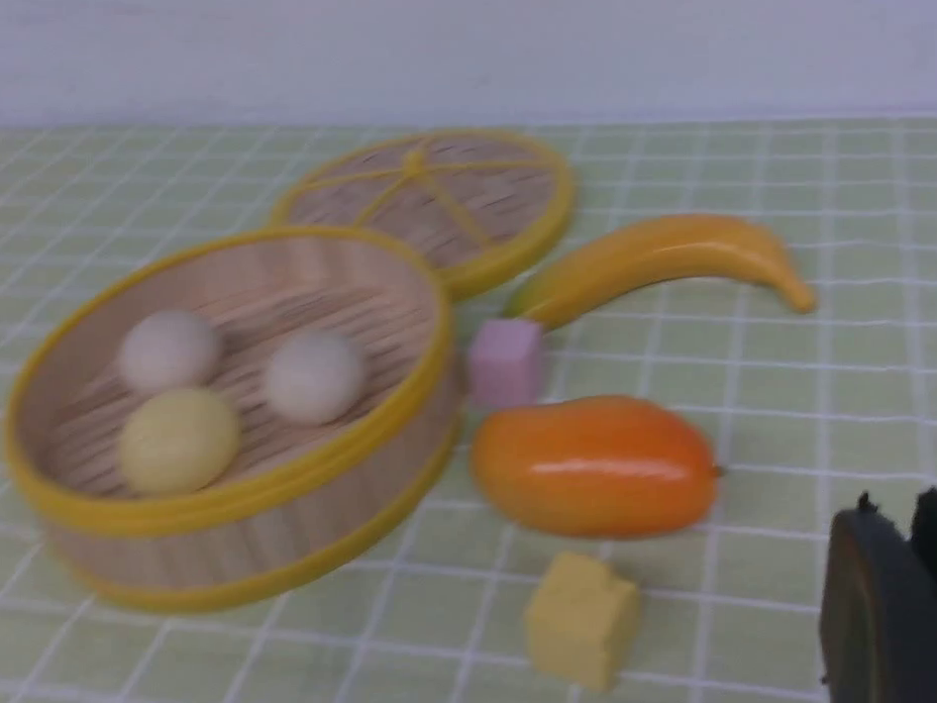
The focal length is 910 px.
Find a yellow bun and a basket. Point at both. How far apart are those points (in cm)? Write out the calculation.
Yellow bun: at (180, 436), depth ≈ 43.0 cm
Basket: at (198, 553), depth ≈ 40.0 cm
Offset in the image plane ≈ 5.2 cm
Depth offset = 43.0 - 40.0 = 3.0 cm
Total distance = sqrt(offset in the image plane^2 + depth offset^2) = sqrt(5.2^2 + 3.0^2) = 6.0 cm
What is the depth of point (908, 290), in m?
0.539
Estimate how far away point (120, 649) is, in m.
0.410
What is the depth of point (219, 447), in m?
0.437
